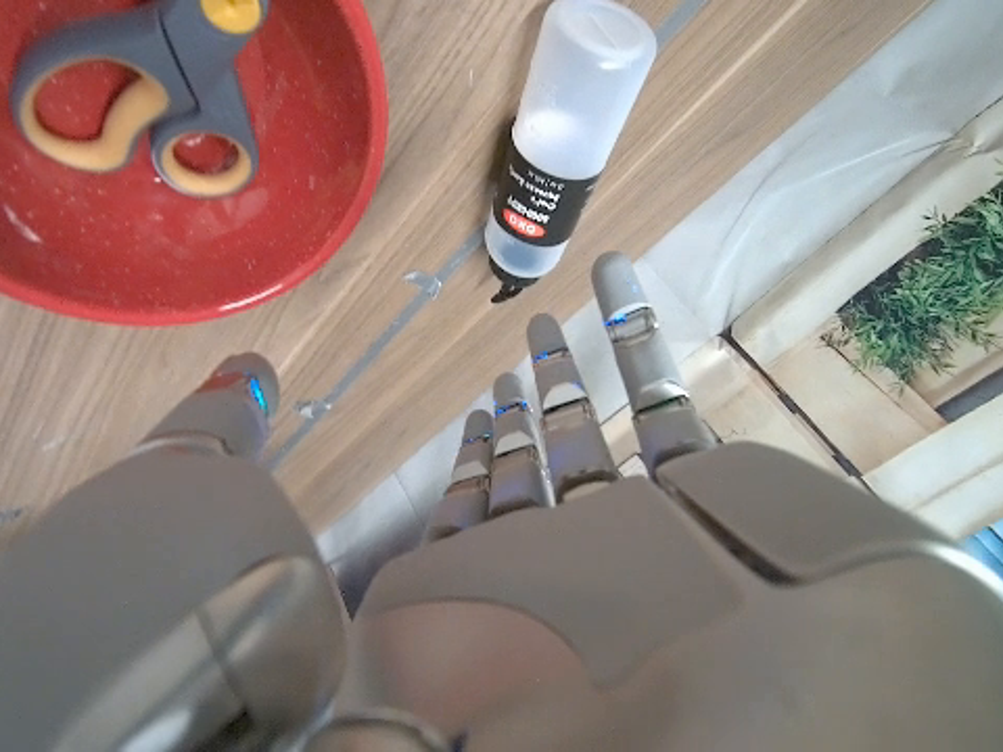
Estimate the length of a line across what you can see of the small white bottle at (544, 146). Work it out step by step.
True size ≈ 5.6 cm
Edges: (511, 133), (602, 170)
Size in the image = √((602 - 511)² + (170 - 133)²) = 98 px
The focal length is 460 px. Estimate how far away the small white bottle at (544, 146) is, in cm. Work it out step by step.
Distance from the camera = focal length · true size / size in the image = 460 · 5.6 / 98 = 26.3 cm
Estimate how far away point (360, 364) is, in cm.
43.8
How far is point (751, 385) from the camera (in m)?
0.50
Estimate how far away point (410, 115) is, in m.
0.26
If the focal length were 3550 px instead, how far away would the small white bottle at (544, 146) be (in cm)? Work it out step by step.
Distance from the camera = focal length · true size / size in the image = 3550 · 5.6 / 98 = 202.9 cm
